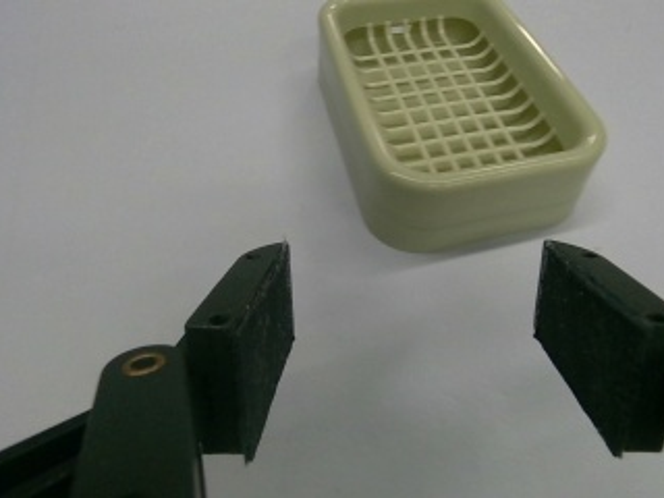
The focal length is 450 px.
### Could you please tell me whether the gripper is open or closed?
The gripper is open, with a wide gap between its jaws.

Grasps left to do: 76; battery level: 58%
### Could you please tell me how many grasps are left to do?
76 grasps

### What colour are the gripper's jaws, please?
The gripper's jaws are black.

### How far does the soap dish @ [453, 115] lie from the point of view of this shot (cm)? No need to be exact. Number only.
17

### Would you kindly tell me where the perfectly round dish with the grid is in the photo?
The dish with the grid is actually rectangular with rounded corners, and it is at the upper right.

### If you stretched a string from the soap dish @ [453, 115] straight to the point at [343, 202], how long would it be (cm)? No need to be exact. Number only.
5

